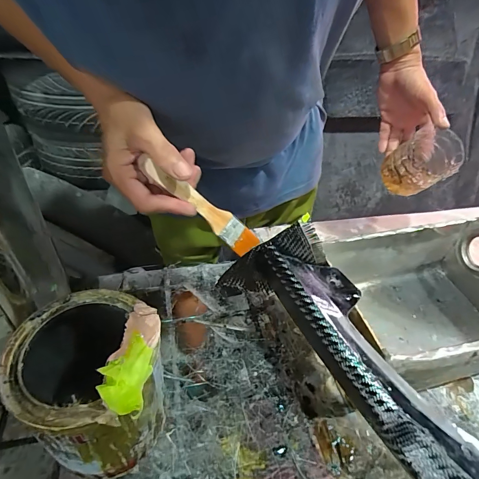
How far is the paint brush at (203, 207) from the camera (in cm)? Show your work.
Edge pixels: (140, 155), (251, 248)
True span parallel to the image plane: about 14.0 cm
Span in the image = sqrt((251 - 140)^2 + (248 - 155)^2) = 145 px
Focal length: about 320 px
Distance from the camera = focal length * true span / span in the image = 320 * 14.0 / 145 = 30.9 cm
